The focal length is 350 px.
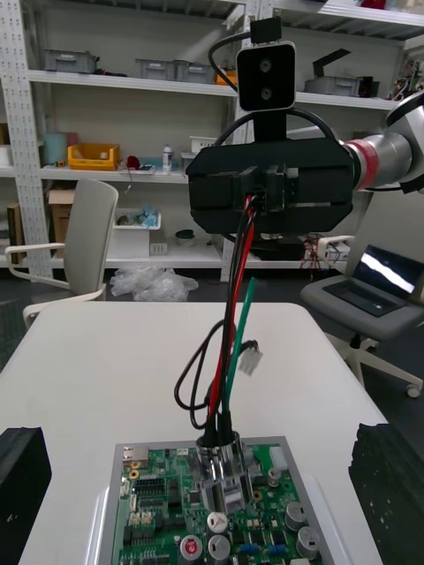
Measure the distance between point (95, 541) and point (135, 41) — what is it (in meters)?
2.826

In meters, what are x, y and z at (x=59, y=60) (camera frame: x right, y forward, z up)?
(-0.852, 1.956, 1.263)

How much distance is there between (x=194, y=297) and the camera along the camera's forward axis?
2.578 meters

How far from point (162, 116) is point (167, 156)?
13.44 inches

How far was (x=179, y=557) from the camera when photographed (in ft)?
0.907

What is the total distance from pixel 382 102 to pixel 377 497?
2951 mm

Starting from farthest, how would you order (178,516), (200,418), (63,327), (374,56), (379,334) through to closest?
(374,56) → (379,334) → (63,327) → (200,418) → (178,516)

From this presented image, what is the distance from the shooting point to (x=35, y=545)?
16.18 inches

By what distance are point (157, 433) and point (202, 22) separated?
9.122 feet

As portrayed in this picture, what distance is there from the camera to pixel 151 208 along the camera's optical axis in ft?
8.958

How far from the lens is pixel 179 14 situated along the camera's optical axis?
2.369 meters

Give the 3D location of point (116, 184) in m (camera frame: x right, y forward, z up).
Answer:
(-0.699, 2.605, 0.733)

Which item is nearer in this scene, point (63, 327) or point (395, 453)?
point (395, 453)

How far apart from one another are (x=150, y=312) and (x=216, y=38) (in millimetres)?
2419

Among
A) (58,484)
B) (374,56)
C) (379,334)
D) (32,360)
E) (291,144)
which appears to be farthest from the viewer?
(374,56)

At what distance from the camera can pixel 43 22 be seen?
7.353ft

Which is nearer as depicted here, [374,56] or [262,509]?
[262,509]

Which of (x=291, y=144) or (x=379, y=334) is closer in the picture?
(x=291, y=144)

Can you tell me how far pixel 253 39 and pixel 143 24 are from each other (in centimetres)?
267.3

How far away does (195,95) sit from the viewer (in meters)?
2.574

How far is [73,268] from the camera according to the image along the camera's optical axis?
1261 mm

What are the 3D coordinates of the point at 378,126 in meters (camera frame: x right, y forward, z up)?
(1.443, 2.923, 1.319)

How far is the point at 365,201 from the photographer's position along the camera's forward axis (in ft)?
10.144
